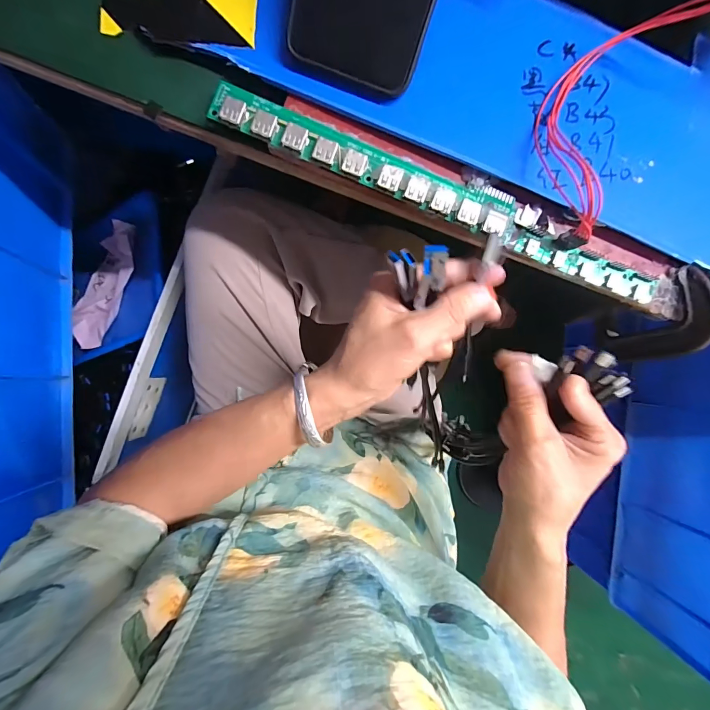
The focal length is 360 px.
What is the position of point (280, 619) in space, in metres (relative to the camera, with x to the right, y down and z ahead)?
(-0.037, 0.130, 0.175)

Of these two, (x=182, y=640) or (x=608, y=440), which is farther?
(x=608, y=440)

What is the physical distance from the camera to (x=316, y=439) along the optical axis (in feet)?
0.735

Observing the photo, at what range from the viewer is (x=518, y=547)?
243mm

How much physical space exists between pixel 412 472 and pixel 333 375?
0.256 meters

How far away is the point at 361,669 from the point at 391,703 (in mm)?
16

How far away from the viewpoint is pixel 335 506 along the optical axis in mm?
315

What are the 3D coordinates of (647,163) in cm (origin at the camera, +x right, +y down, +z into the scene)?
(19.0, -12.4, 23.1)

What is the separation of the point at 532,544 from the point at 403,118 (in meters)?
0.289

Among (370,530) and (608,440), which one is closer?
(608,440)

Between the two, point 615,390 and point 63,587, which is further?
point 615,390

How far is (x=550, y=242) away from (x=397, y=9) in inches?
6.35

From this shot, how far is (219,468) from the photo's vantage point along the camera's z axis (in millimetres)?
233

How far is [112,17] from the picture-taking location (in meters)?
0.225

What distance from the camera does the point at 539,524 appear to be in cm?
22.7

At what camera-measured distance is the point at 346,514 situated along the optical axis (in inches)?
12.09

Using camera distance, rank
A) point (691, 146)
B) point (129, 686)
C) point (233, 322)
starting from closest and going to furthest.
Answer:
point (129, 686) → point (691, 146) → point (233, 322)

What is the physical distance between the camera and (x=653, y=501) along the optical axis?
49.3 centimetres

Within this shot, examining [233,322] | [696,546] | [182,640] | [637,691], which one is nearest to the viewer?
[182,640]

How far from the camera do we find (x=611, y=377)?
0.212 meters

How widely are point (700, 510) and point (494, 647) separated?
40.1 centimetres

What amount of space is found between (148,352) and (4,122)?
0.881ft

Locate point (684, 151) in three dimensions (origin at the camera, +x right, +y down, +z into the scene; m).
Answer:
(0.216, -0.133, 0.233)
